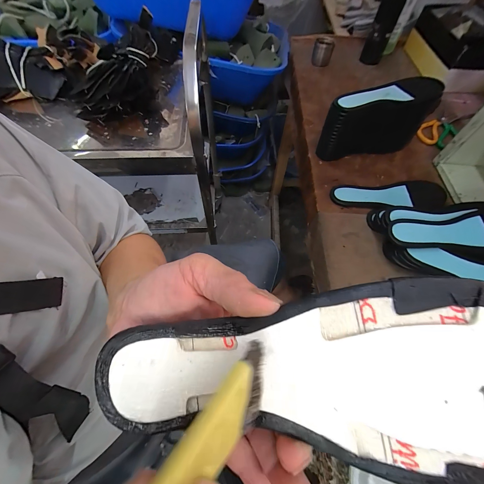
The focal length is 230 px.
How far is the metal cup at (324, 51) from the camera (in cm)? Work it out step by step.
Endpoints: (326, 36), (319, 67)
True span ≈ 10.2 cm
Apparent span = √((326 − 319)² + (67 − 36)²) = 32 px
Distance from the camera = focal length × true span / apparent span = 230 × 10.2 / 32 = 73.3 cm
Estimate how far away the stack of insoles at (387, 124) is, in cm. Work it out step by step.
Endpoints: (320, 134), (438, 104)
True span ≈ 27.5 cm
Apparent span = √((438 − 320)² + (134 − 104)²) = 122 px
Distance from the camera = focal length × true span / apparent span = 230 × 27.5 / 122 = 51.8 cm
